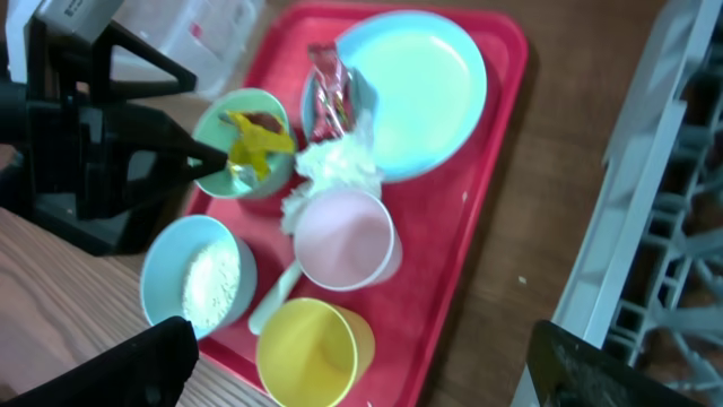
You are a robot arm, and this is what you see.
Looking down the gripper's axis, the fingertips are behind the bowl at column 197, row 231 by 259 millimeters.
In the left-right direction, the pale blue plate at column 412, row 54 is displaced from the claw by 55 millimeters to the right.
The forward distance from the fingertips along the tool axis to the yellow cup at column 314, row 351 is 165 millimeters.
